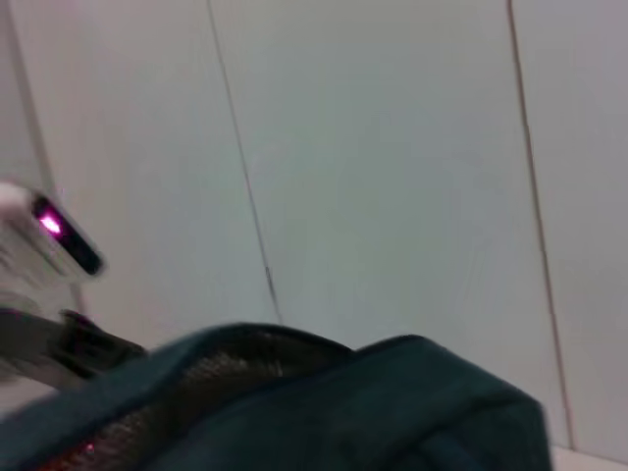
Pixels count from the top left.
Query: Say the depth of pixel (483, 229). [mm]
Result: About 501 mm from the camera.
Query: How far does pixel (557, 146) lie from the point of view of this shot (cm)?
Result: The depth is 43.4 cm.
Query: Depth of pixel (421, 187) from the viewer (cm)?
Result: Roughly 52.8 cm.
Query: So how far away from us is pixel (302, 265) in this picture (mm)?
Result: Estimated at 683 mm.
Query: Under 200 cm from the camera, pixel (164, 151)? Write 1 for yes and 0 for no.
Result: 1
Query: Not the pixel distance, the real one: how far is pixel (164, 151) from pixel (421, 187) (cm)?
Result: ~46.3 cm
